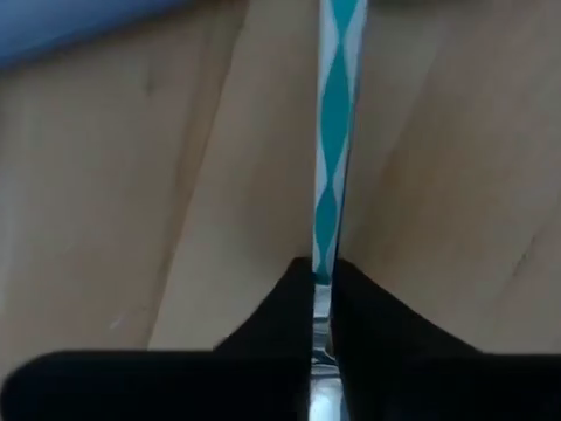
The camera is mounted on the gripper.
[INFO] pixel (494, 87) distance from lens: 8.6 centimetres.
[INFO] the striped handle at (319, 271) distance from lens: 9.7 centimetres.
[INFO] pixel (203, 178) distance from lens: 9.5 centimetres.
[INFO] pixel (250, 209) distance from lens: 9.8 centimetres.
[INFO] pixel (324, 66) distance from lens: 8.4 centimetres.
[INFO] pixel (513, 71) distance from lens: 8.5 centimetres.
